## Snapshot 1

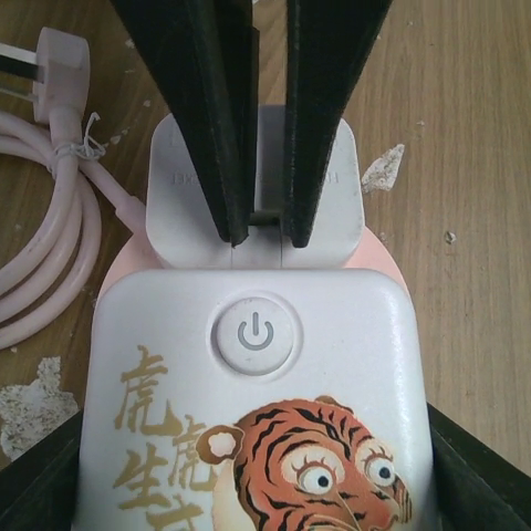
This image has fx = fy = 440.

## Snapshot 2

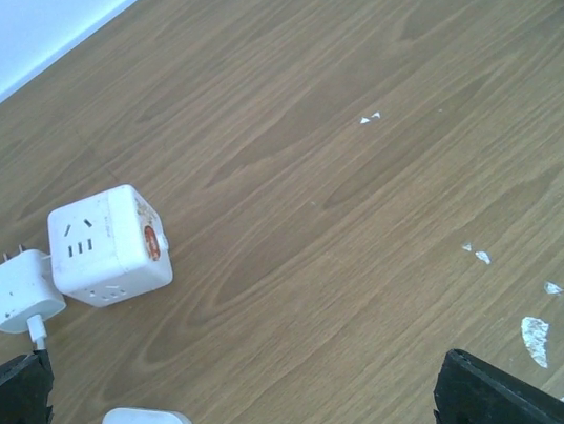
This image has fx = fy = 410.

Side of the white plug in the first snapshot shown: left.
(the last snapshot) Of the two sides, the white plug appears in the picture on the left.
